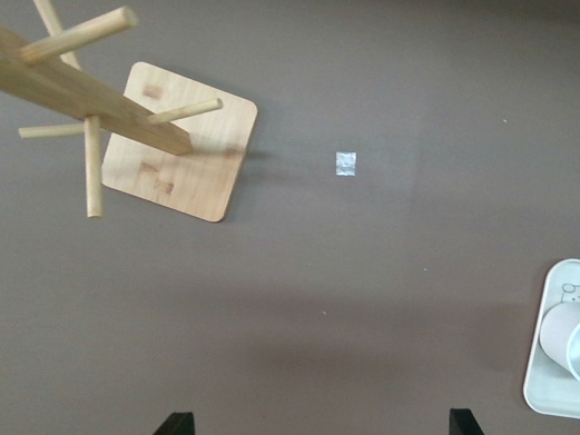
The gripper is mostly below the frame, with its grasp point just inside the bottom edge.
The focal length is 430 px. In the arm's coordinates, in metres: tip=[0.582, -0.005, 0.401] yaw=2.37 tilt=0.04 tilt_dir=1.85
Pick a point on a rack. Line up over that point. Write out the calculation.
Rack: pixel (176, 141)
Where the gripper would land: (332, 270)
Offset right in the picture ≈ -0.172 m
Offset up in the picture ≈ 0.161 m
Picture right, in the arm's axes = (cos(yaw), sin(yaw)) = (cos(2.37), sin(2.37)) = (-0.717, 0.697)
Picture up, in the arm's axes = (-sin(yaw), cos(yaw)) = (-0.697, -0.717)
Move = offset right · picture right + offset up · picture up = -0.172 · (-0.717, 0.697) + 0.161 · (-0.697, -0.717) = (0.011, -0.235) m
Target = tip + move = (0.582, -0.005) + (0.011, -0.235) = (0.593, -0.240) m
Length of the move = √(0.011² + (-0.235)²) = 0.235 m
Lined up already (within 0.02 m)? 0.235 ≥ 0.02, so no
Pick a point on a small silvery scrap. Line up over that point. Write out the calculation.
Small silvery scrap: pixel (345, 165)
Where the gripper would land: (332, 270)
Offset right in the picture ≈ 0.020 m
Offset up in the picture ≈ 0.137 m
Picture right, in the arm's axes = (cos(yaw), sin(yaw)) = (cos(2.37), sin(2.37)) = (-0.717, 0.697)
Picture up, in the arm's axes = (-sin(yaw), cos(yaw)) = (-0.697, -0.717)
Move = offset right · picture right + offset up · picture up = 0.020 · (-0.717, 0.697) + 0.137 · (-0.697, -0.717) = (-0.110, -0.084) m
Target = tip + move = (0.582, -0.005) + (-0.110, -0.084) = (0.472, -0.089) m
Length of the move = √((-0.110)² + (-0.084)²) = 0.138 m
Lined up already (within 0.02 m)? 0.138 ≥ 0.02, so no
